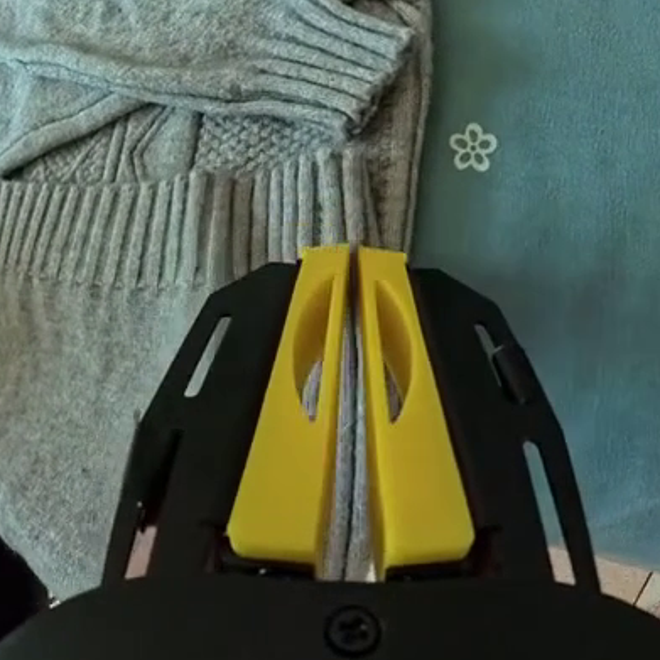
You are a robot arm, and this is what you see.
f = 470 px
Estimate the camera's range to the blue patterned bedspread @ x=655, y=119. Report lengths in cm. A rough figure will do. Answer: Looks like 15 cm.
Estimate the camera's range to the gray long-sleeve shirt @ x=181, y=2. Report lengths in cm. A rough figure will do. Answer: Looks like 20 cm.
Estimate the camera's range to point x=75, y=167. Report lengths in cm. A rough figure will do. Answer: Looks like 24 cm.
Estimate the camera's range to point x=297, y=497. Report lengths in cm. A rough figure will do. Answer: Looks like 7 cm.
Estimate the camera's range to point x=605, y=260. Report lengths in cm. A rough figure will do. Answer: Looks like 16 cm.
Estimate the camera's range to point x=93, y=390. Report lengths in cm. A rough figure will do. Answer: Looks like 22 cm.
